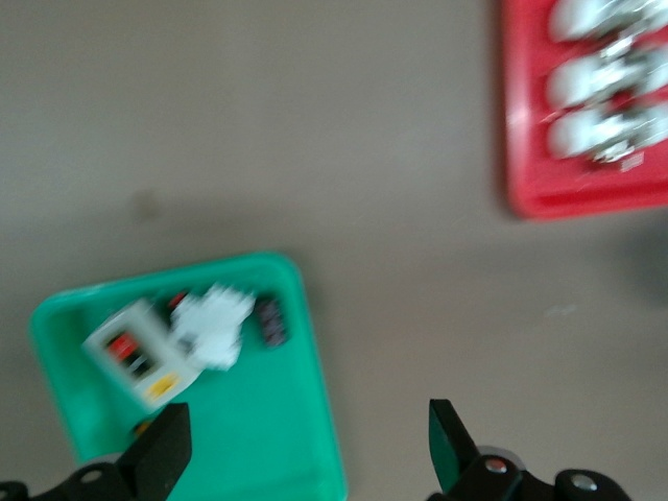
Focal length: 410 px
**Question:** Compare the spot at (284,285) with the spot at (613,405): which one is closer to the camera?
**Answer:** Pretty sure it's the spot at (284,285).

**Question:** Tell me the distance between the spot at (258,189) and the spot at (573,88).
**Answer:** Best guess: 32.4 cm.

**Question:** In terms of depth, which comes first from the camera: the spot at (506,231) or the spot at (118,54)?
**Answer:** The spot at (118,54), by the look of it.

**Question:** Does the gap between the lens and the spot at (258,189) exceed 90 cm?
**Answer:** No.

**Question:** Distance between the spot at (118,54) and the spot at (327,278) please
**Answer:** Close to 29.1 cm.

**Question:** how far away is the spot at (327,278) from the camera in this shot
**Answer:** 43.6 cm from the camera.

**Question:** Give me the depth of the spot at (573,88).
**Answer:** Close to 38.9 cm.

